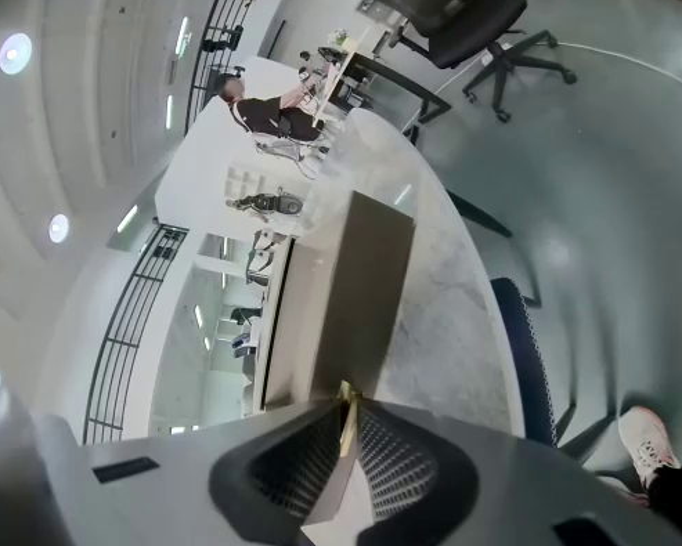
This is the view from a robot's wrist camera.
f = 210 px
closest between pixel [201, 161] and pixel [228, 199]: pixel [201, 161]
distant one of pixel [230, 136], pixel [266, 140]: pixel [230, 136]
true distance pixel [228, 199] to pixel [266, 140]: 10.7 feet
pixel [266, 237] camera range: 14.9 feet
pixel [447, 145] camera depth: 3.8 feet
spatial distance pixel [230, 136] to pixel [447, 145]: 11.9 feet
